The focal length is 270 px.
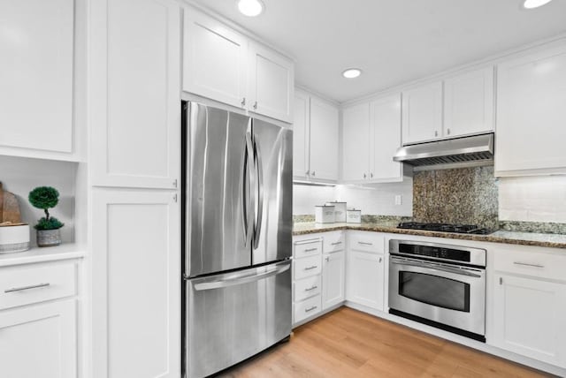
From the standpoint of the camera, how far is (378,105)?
10.6 ft

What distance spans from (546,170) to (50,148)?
3431 mm

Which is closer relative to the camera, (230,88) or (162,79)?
(162,79)

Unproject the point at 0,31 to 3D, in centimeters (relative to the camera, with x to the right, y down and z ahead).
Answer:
(-136, -76, 132)

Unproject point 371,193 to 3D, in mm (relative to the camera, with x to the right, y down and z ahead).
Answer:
(1172, 64, 3617)

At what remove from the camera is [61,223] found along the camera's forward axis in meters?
1.66

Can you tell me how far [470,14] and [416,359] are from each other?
255 cm

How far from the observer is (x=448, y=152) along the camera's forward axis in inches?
101

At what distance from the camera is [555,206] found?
7.84 ft

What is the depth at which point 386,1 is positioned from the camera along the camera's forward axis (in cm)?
177

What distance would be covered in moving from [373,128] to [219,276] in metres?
2.47

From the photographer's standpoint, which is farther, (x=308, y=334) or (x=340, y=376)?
(x=308, y=334)

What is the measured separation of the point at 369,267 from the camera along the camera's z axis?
9.50ft

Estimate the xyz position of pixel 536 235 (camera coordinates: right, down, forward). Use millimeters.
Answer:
(2110, 387, 2285)

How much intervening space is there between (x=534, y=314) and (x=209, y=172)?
2.51 meters

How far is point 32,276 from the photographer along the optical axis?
1.31 m

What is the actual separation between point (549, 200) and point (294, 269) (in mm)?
2339

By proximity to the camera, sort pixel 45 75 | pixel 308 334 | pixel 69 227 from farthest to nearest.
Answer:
pixel 308 334 → pixel 69 227 → pixel 45 75

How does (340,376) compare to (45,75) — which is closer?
(45,75)

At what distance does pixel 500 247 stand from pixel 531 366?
0.88 metres

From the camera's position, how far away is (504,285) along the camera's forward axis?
211cm

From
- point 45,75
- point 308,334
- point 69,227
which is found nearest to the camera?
point 45,75

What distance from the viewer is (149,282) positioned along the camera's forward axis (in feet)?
5.17
